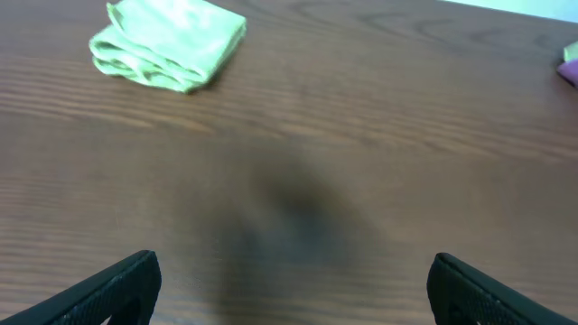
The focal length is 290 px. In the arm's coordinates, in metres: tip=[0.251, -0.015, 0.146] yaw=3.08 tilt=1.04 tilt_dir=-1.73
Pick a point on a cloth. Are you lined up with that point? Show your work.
Cloth: at (169, 40)
Where the gripper would land if lowered straight down: (254, 314)
Offset right in the picture ≈ -0.112 m
Offset up in the picture ≈ 0.250 m
Picture right, in the arm's axes = (cos(yaw), sin(yaw)) = (cos(3.08), sin(3.08)) = (-0.998, 0.062)
Picture up, in the arm's axes = (-sin(yaw), cos(yaw)) = (-0.062, -0.998)
Move = offset right × picture right + offset up × picture up = -0.112 × (-0.998, 0.062) + 0.250 × (-0.062, -0.998) = (0.096, -0.256) m
Target = tip + move = (0.251, -0.015) + (0.096, -0.256) = (0.347, -0.271) m
Distance to move = √(0.096² + (-0.256)²) = 0.273 m
Lined up (within 0.02 m)? 0.273 ≥ 0.02, so no
